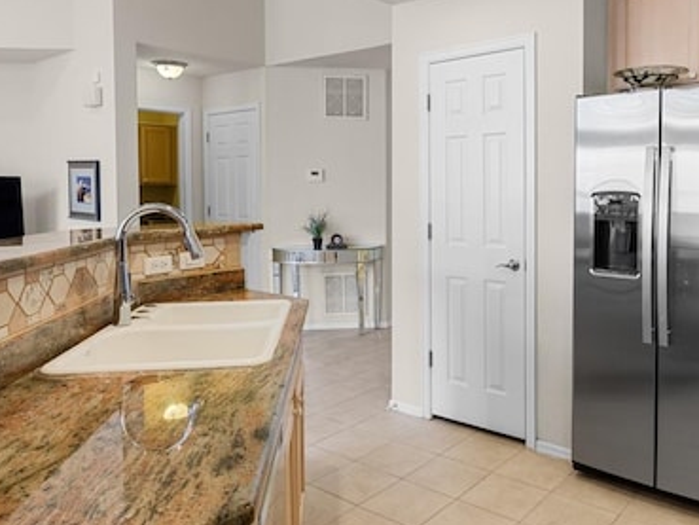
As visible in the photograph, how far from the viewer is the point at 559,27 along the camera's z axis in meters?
2.82

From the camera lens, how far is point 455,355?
136 inches

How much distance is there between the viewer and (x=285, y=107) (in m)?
5.38

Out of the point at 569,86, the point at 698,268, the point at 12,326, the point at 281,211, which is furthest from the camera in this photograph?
the point at 281,211

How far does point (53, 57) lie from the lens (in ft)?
15.3

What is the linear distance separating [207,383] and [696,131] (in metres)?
2.01

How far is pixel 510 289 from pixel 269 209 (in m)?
2.82

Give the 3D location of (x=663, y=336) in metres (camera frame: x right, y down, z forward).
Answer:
(1.28, 0.30, 2.44)

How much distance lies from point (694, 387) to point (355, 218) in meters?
3.56

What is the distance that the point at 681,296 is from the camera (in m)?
2.38

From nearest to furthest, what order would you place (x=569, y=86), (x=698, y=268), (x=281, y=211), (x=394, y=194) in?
(x=698, y=268), (x=569, y=86), (x=394, y=194), (x=281, y=211)

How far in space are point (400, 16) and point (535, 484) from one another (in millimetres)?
2563

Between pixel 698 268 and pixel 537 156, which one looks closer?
pixel 698 268

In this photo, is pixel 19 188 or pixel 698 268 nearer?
pixel 698 268

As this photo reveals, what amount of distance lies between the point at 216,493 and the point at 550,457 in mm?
2491

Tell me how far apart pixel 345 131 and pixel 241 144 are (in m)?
0.96

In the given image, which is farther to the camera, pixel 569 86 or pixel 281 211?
pixel 281 211

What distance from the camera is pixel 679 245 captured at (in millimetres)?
2363

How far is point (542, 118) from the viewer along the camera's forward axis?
9.62 ft

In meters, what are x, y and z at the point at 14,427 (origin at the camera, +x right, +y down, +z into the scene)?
(-0.61, 0.30, 1.24)

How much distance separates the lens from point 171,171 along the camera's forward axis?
21.5 ft

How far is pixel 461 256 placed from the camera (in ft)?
11.1

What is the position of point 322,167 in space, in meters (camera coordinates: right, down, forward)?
(-0.22, -0.85, 5.51)
